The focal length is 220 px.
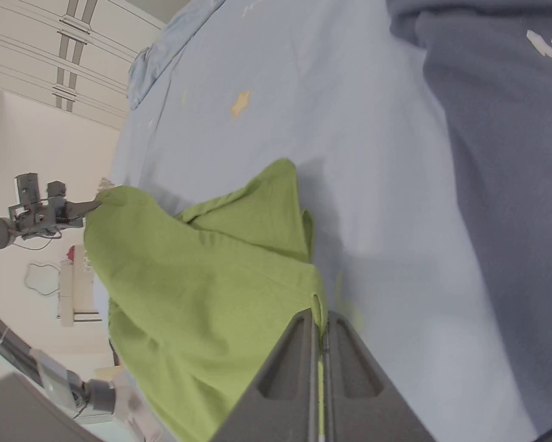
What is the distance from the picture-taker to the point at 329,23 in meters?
0.152

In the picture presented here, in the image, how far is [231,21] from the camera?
323 millimetres

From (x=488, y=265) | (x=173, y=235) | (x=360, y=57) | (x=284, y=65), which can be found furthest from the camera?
(x=173, y=235)

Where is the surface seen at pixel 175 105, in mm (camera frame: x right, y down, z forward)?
(-212, -226, 404)

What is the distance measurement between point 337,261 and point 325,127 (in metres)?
0.088

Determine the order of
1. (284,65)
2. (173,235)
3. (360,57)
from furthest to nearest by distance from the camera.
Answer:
(173,235)
(284,65)
(360,57)

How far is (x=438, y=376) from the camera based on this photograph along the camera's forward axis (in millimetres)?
75

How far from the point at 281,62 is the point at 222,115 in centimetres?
9.5

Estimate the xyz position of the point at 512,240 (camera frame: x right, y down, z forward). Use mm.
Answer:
(83, 9, 52)

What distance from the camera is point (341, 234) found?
0.399 feet

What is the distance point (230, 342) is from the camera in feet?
0.500

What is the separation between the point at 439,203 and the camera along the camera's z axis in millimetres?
86

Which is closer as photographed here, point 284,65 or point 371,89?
point 371,89

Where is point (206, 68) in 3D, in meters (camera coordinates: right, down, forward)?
(-0.129, -0.256, 0.330)

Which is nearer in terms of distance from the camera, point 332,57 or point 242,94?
point 332,57

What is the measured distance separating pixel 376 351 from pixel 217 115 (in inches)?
11.11

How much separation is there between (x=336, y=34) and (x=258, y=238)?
0.586ft

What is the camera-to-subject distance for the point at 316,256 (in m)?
0.128

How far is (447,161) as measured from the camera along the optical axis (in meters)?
0.085

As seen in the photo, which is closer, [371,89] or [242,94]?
[371,89]

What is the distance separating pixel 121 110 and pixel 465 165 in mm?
2404

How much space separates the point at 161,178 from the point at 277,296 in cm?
31.7

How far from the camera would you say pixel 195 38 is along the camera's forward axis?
1.564 ft
